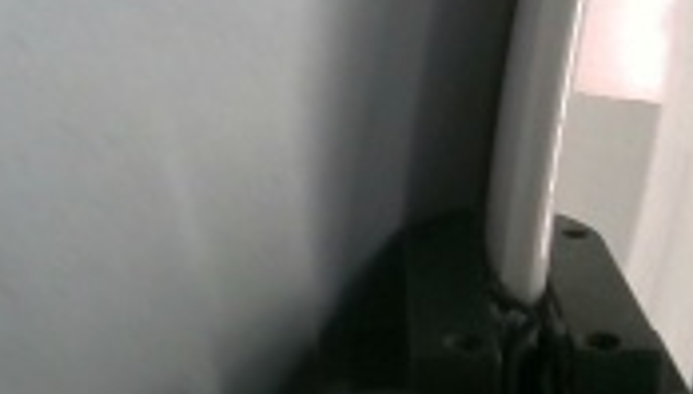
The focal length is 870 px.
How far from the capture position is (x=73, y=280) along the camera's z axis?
62 millimetres

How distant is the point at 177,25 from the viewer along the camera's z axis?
65 millimetres

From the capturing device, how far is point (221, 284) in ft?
0.253

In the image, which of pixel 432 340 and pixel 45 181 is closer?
pixel 45 181

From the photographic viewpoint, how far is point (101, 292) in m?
0.064

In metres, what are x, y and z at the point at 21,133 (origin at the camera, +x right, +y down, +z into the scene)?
(-0.020, -0.004, 0.055)

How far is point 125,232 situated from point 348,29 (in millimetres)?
33

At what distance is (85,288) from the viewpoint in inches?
2.48

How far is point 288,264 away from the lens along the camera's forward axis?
3.40 inches

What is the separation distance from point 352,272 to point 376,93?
0.023 metres

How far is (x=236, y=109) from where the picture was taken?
2.88 inches

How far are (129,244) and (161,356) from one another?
0.038 feet

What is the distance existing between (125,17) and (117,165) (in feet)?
0.033

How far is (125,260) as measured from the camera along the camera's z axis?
6.6 cm

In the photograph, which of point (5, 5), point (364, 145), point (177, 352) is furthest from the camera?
point (364, 145)

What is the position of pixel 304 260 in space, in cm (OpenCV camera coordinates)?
(-0.4, 0.7, 8.9)

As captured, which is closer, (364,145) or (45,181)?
(45,181)

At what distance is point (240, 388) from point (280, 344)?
0.011 m

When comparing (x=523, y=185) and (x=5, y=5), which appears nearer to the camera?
(x=5, y=5)

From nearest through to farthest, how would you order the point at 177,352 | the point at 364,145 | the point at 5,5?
the point at 5,5 < the point at 177,352 < the point at 364,145

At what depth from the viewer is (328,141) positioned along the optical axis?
0.286 feet

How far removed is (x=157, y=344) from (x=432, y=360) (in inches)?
0.94

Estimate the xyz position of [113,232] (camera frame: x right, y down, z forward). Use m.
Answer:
(-0.017, 0.003, 0.064)
